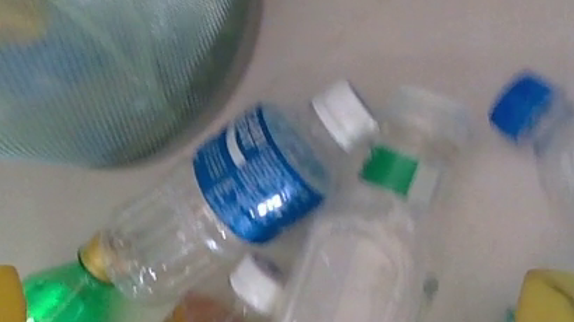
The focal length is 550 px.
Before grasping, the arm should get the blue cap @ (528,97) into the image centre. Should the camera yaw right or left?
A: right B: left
A: right
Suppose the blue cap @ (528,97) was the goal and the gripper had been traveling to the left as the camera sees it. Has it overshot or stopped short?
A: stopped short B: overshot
B: overshot
